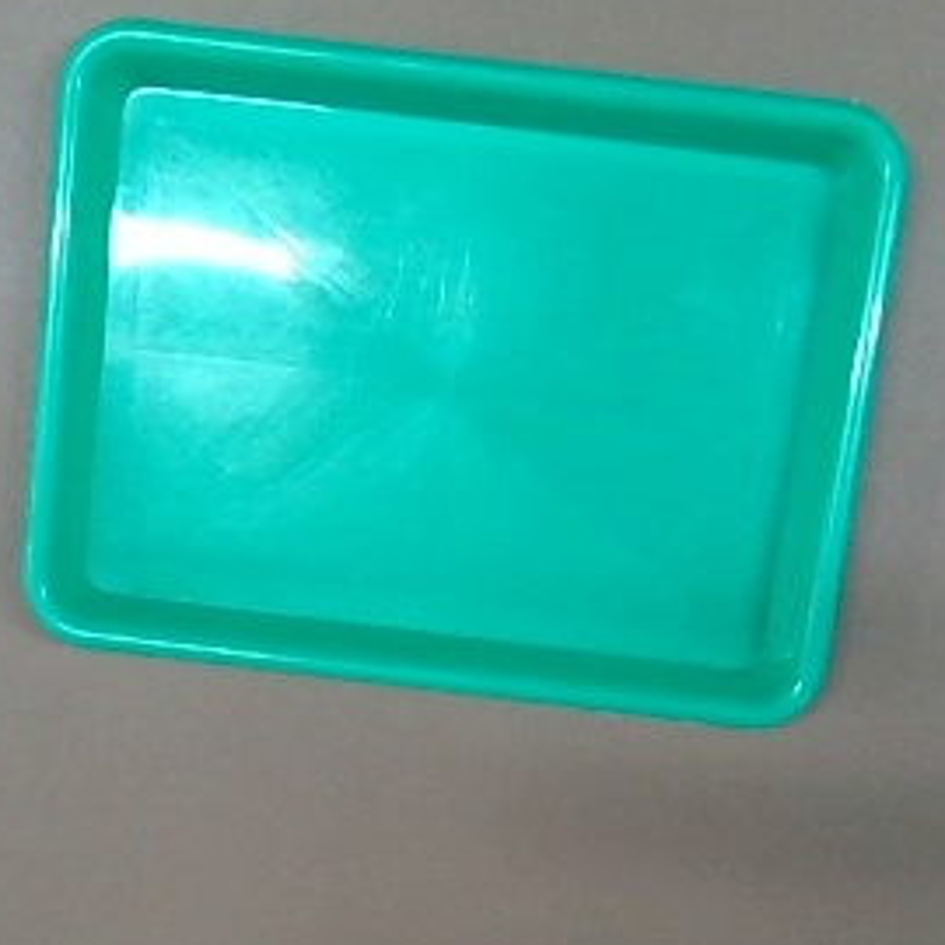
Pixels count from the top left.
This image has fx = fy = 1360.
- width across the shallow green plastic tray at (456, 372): 33.4cm.
